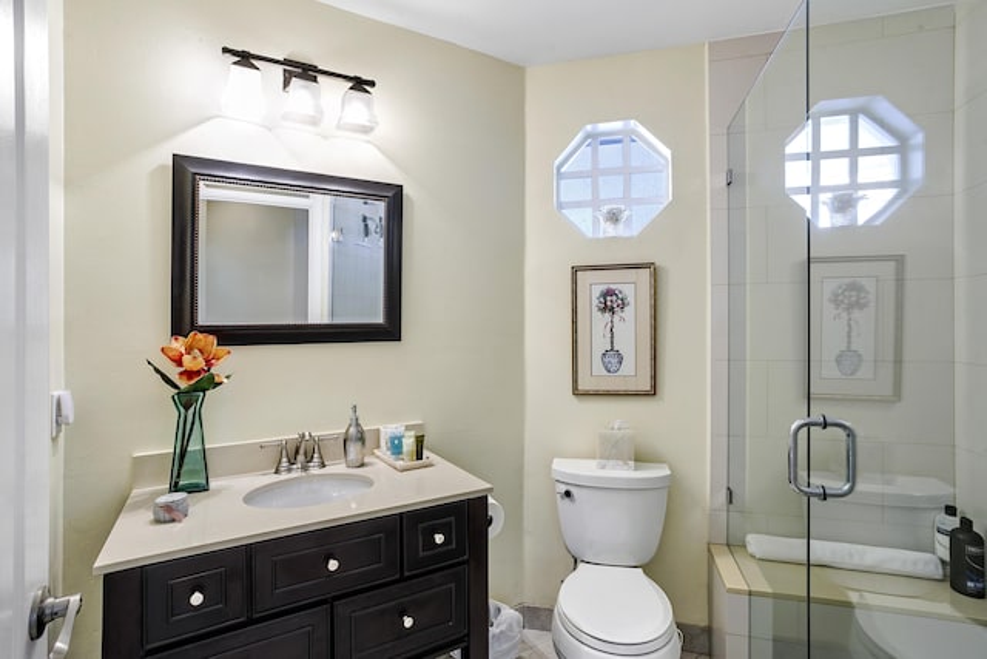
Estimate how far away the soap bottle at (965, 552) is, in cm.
123.9
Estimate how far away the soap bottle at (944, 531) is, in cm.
128.8
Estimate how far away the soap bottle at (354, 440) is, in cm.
179.9
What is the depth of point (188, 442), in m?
1.539
